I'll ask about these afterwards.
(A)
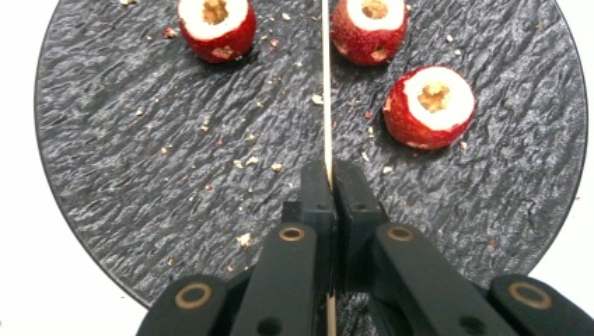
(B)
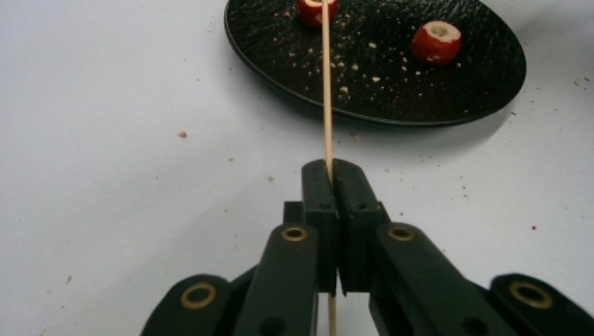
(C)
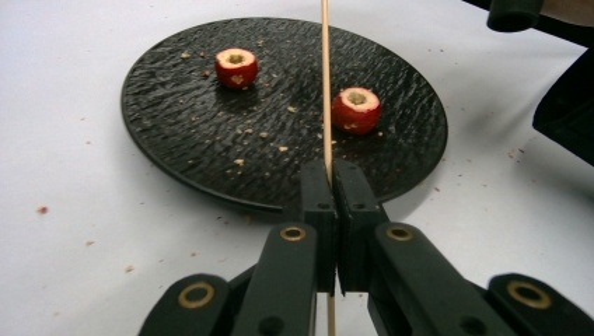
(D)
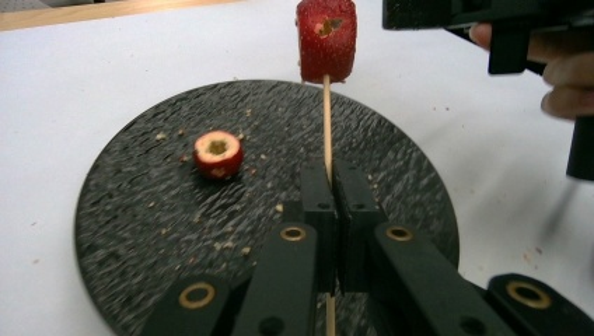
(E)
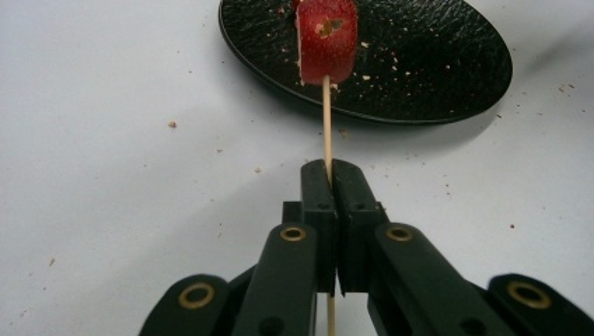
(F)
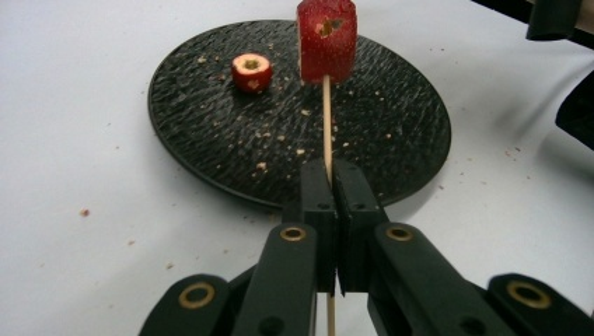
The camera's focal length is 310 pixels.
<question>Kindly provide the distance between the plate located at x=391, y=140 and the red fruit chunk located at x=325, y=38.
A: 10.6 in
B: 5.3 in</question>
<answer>B: 5.3 in</answer>
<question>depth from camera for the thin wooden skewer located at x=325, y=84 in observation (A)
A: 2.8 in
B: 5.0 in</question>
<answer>B: 5.0 in</answer>
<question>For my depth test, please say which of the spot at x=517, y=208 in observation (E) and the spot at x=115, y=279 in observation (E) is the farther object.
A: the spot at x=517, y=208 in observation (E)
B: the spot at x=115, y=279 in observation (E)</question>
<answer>A: the spot at x=517, y=208 in observation (E)</answer>
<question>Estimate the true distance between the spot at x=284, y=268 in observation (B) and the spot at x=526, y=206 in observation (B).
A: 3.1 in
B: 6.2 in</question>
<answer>B: 6.2 in</answer>
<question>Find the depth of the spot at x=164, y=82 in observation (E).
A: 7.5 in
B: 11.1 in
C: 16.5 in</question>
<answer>A: 7.5 in</answer>
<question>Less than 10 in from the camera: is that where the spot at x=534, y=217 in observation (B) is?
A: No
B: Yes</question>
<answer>B: Yes</answer>
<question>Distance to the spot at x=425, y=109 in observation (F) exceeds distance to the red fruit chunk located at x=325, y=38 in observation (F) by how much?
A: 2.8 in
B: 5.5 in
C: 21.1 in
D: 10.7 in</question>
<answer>B: 5.5 in</answer>
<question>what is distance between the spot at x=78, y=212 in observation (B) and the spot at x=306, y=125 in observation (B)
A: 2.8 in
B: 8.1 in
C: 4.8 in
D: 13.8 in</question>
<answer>C: 4.8 in</answer>
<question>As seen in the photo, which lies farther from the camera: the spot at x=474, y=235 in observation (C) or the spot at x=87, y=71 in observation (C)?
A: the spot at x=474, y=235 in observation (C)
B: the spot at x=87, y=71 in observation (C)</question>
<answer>B: the spot at x=87, y=71 in observation (C)</answer>
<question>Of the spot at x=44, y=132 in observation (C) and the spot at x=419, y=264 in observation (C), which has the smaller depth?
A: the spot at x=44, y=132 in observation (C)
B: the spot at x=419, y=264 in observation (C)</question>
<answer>B: the spot at x=419, y=264 in observation (C)</answer>
